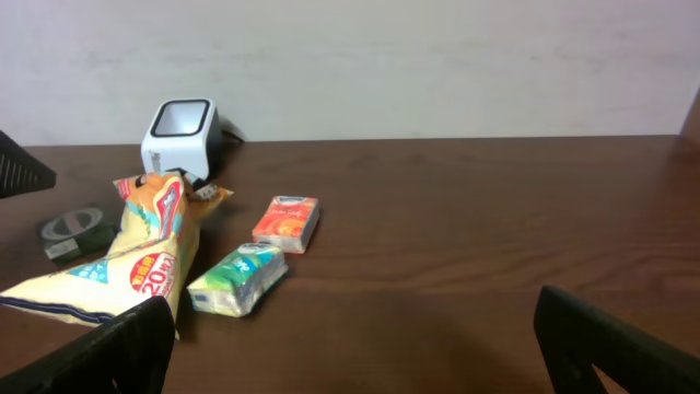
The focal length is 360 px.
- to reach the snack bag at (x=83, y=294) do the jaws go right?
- No.
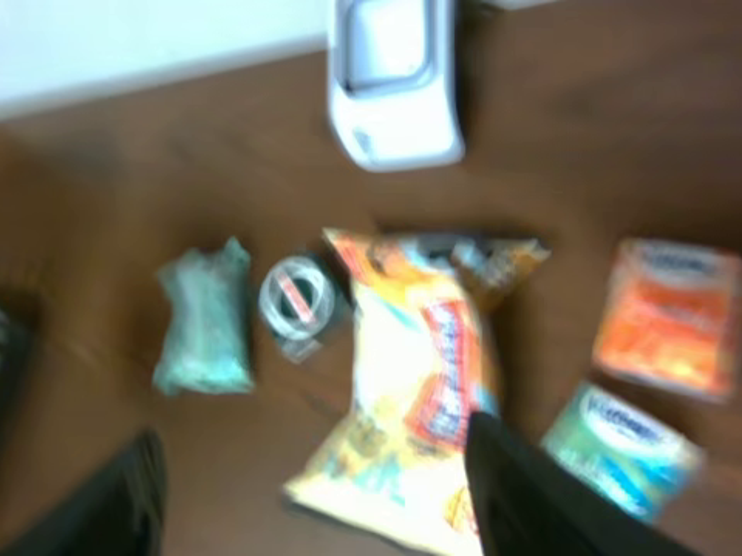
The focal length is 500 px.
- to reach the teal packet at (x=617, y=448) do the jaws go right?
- Yes.
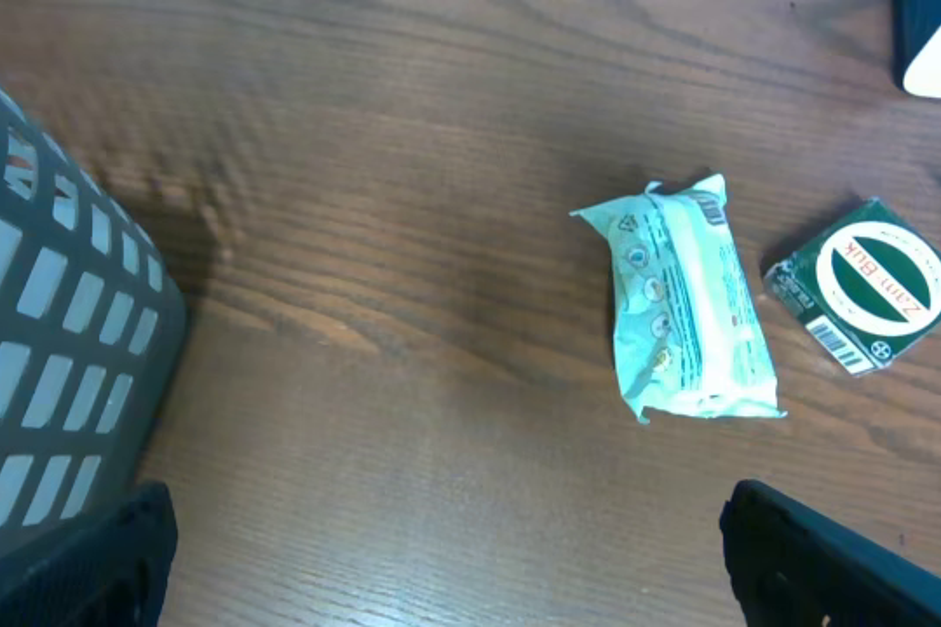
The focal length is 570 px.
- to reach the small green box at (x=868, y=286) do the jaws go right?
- Yes.
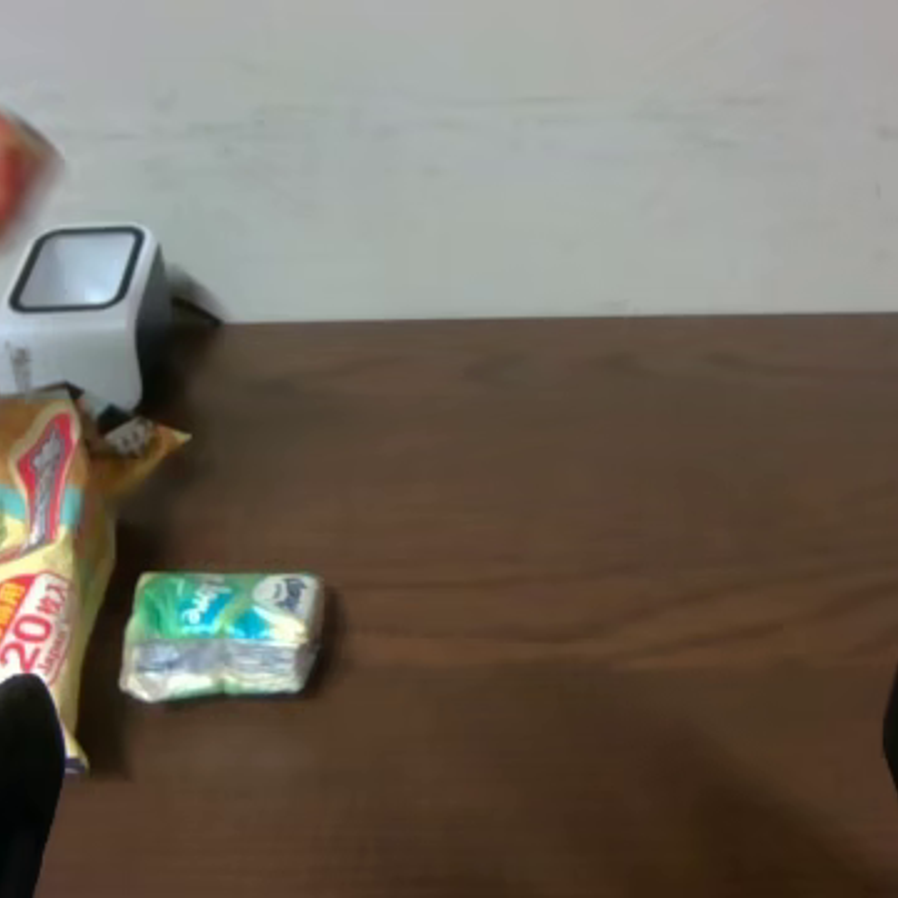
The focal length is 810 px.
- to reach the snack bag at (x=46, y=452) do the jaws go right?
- No.
